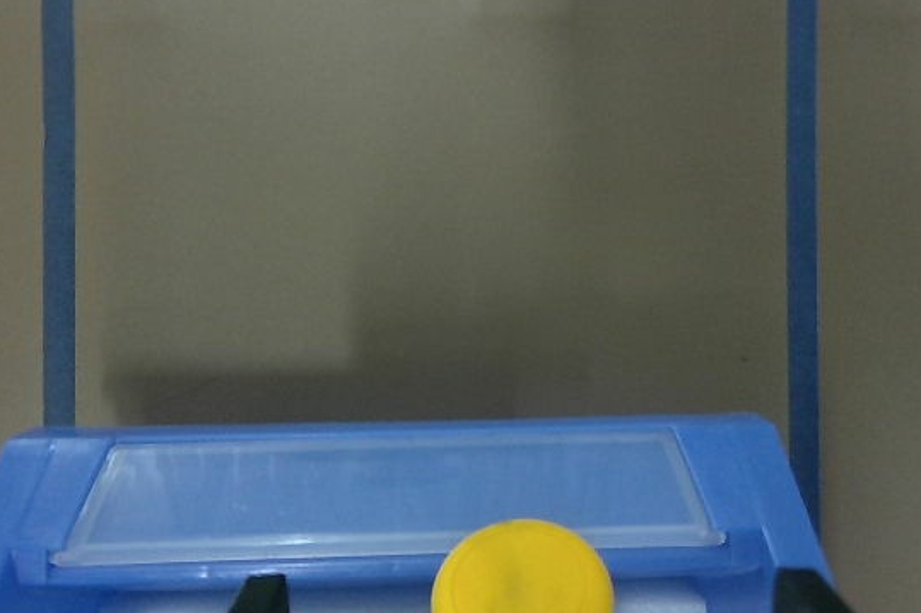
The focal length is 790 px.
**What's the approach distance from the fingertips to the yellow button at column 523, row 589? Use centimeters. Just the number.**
0.7

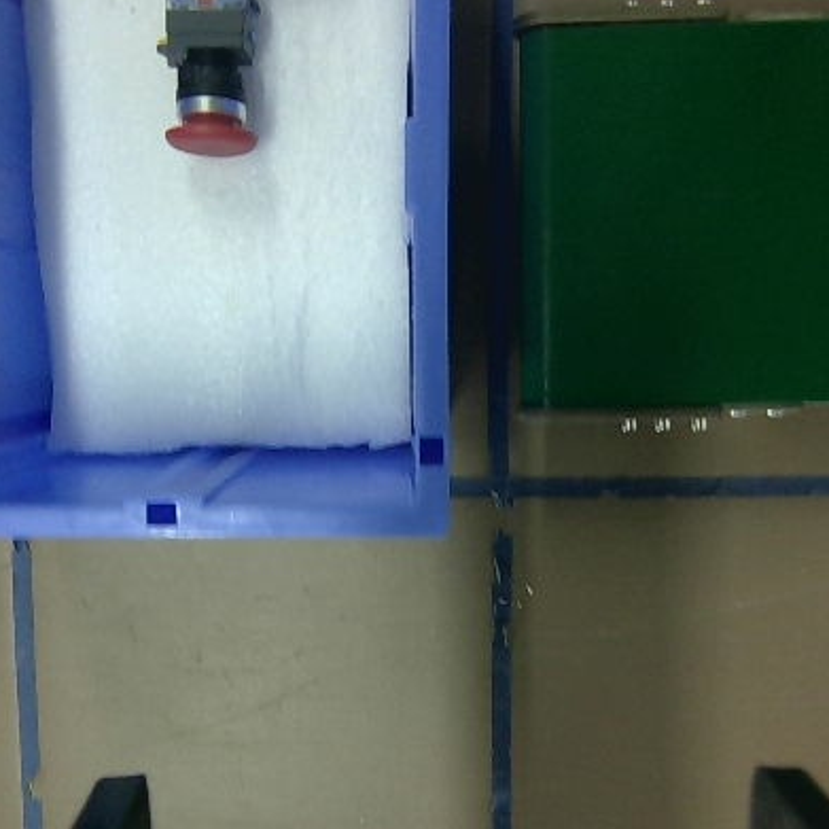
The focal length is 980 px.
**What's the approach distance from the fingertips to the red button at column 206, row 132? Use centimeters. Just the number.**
26.6

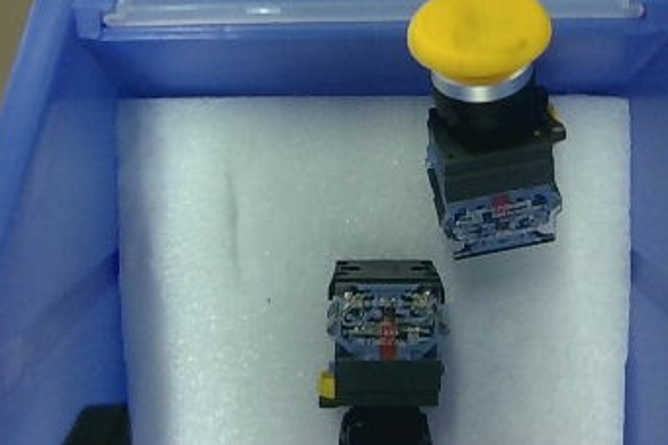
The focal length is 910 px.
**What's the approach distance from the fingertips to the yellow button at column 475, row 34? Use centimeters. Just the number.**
9.2

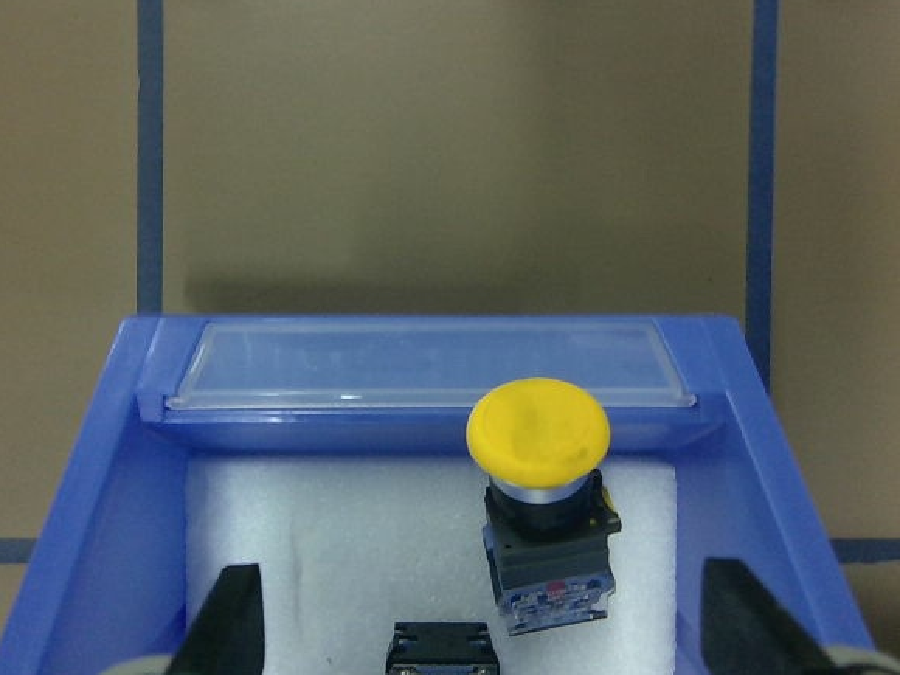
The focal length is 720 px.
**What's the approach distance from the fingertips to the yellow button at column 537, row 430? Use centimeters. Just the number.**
3.7

